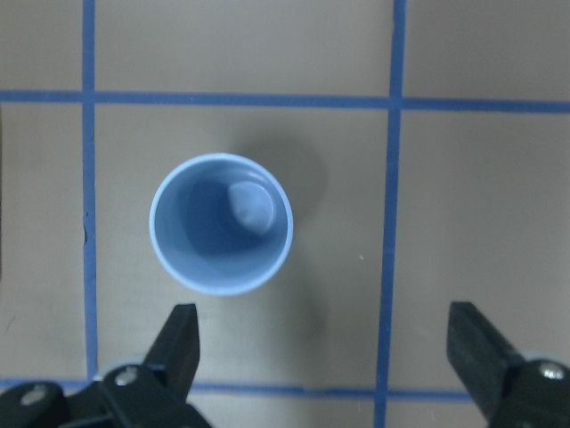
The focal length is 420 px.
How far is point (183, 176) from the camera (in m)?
0.257
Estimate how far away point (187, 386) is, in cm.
13.0
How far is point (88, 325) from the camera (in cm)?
34.2
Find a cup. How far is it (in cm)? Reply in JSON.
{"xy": [220, 222], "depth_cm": 33.1}
